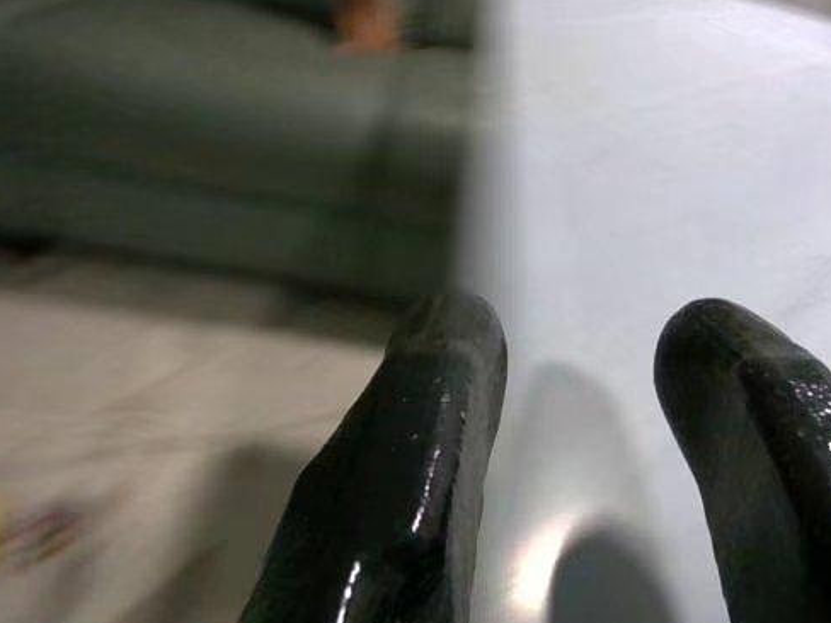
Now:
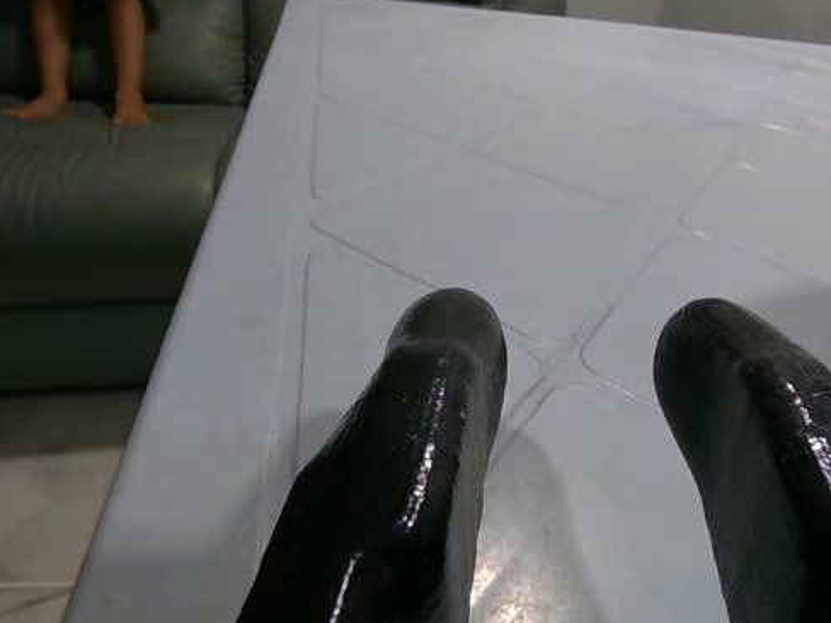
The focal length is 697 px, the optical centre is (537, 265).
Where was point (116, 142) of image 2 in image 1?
[298, 53]
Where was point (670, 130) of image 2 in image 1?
out of view
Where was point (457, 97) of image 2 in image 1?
[660, 54]
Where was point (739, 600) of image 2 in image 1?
on the gripper
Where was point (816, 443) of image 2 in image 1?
on the gripper
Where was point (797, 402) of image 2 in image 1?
on the gripper
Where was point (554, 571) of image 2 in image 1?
hidden
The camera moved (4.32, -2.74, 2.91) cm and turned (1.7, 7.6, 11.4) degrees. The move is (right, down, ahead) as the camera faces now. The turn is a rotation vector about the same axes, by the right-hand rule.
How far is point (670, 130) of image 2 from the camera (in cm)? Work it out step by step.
In image 1: out of view, so can't triangulate
Depth by eye: about 43.8 cm
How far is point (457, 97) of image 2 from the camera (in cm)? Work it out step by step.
In image 1: (660, 54)
Lens distortion: small
With the camera's turn undone = (660, 54) rotated by (-1.7, -7.6, -11.4) degrees = (525, 68)
Disparity in x = 525 - 457 = 68 px
Pixels from centre = 525 - 537 = -12 px
Depth = (focal length * move right - pixels from centre * move ahead) / disparity = (697 * 4.32 - (-12) * 2.91) / 68 = (3011.04 - (-34.92)) / 68 = 3045.96 / 68 = 44.8 cm
